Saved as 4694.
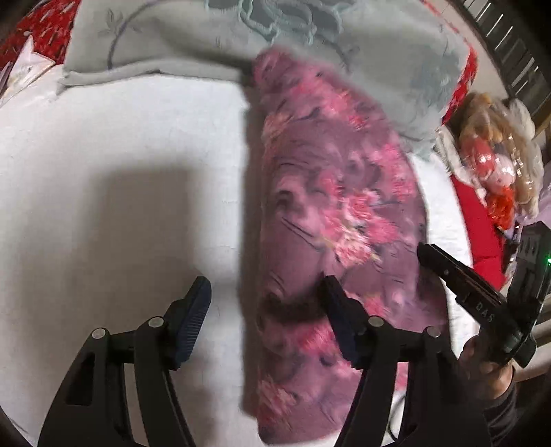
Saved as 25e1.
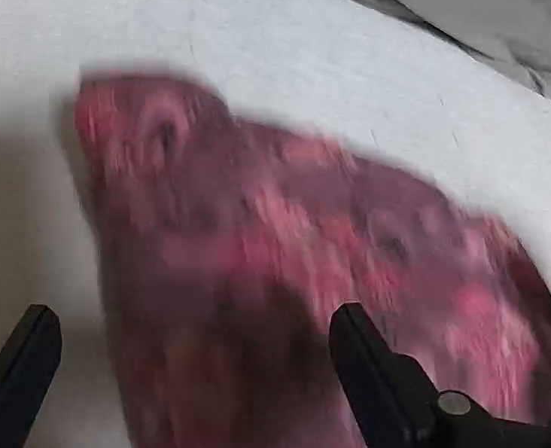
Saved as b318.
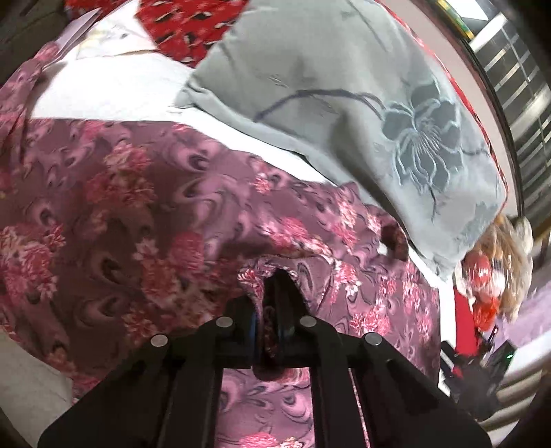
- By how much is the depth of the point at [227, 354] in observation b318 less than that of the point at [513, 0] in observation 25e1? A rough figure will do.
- 28 cm
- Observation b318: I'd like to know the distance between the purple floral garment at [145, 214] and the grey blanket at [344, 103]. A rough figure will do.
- 20 cm
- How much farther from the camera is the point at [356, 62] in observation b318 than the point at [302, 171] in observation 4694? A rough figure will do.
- 2 cm
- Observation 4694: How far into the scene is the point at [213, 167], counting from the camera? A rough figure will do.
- 16 cm
